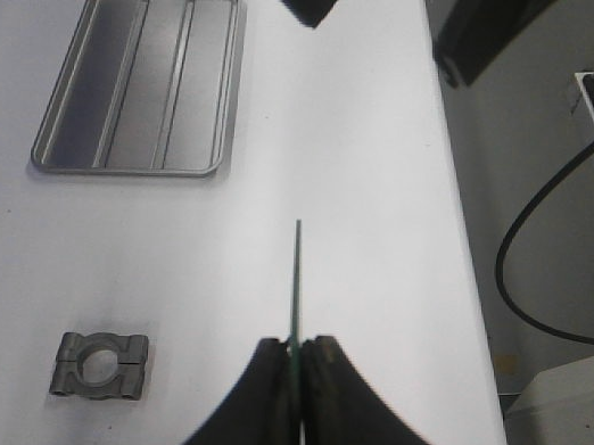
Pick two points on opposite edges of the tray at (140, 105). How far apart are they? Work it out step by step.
Physical size ≈ 14.8 cm
Edge pixels: (56, 84), (234, 88)
Size in pixels = √((234 − 56)² + (88 − 84)²) = 178 px
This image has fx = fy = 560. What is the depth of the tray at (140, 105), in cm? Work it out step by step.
Depth = focal length × physical size ÷ size in pixels = 560 × 14.8 ÷ 178 = 46.6 cm
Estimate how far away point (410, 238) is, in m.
0.403
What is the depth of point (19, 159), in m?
0.440
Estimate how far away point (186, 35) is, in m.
0.518
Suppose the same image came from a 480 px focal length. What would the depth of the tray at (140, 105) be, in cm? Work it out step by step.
Depth = focal length × physical size ÷ size in pixels = 480 × 14.8 ÷ 178 = 39.9 cm
